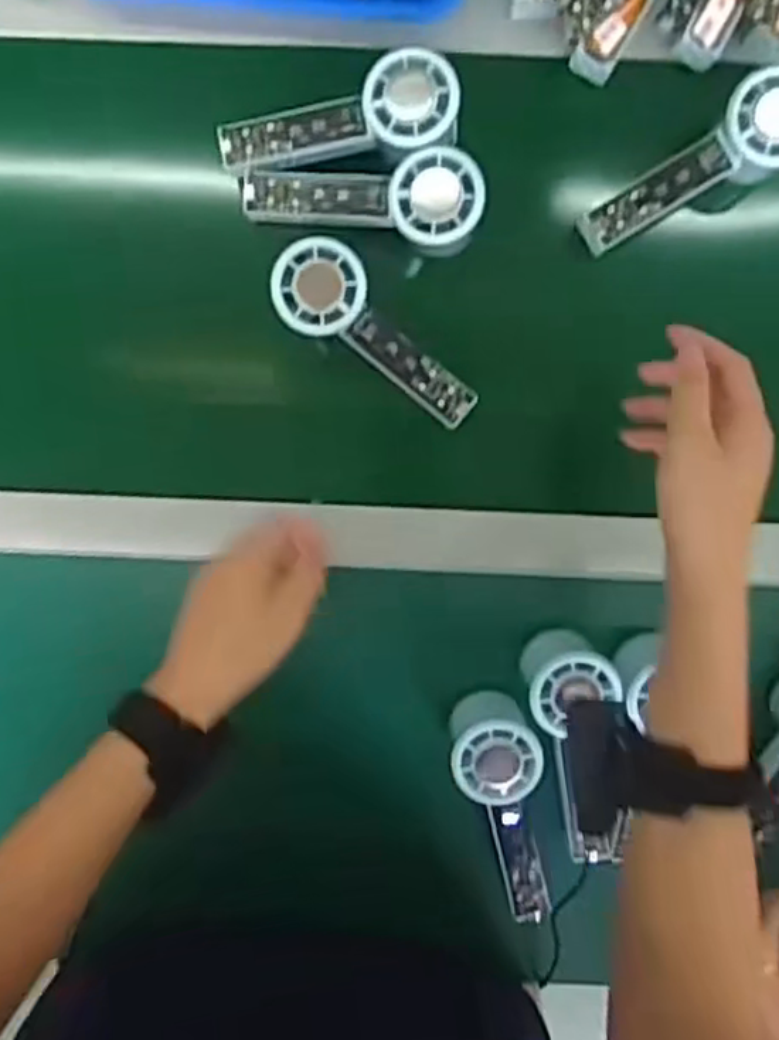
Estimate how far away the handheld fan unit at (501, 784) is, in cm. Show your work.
Opposite edges: (504, 693), (516, 922)
Real size ~ 15.5 cm
Apparent size = sqrt((516 - 504)**2 + (922 - 693)**2) = 229 px
Focal length ~ 900 px
Distance from the camera = focal length * real size / apparent size = 900 * 15.5 / 229 = 60.9 cm
